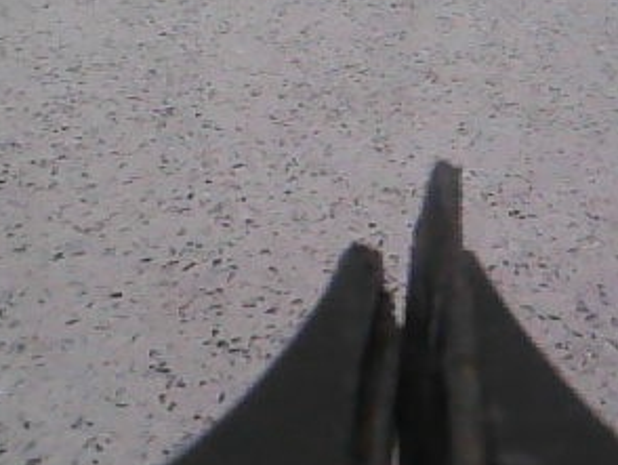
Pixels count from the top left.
From this vantage point, how far off is the point at (204, 274)?
Options: 5 inches | 1 inch | 10 inches | 3 inches
10 inches
Which is the far one, the point at (22, 352) or the point at (541, 463)?
Options: the point at (22, 352) | the point at (541, 463)
the point at (22, 352)
Taking depth into account, what's the distance between the point at (221, 320) and the point at (541, 463)?
Options: 2 inches | 4 inches | 6 inches
6 inches
please estimate depth for the point at (221, 320)
Options: 4 inches | 9 inches
9 inches
Estimate the distance between the camera and the point at (211, 463). Roughly is fine.
3 inches
So how far is the point at (501, 253) from the point at (204, 274)?
Options: 6 inches | 3 inches | 14 inches | 30 inches
3 inches
Range to the point at (452, 76)?
Options: 8 inches | 13 inches
13 inches
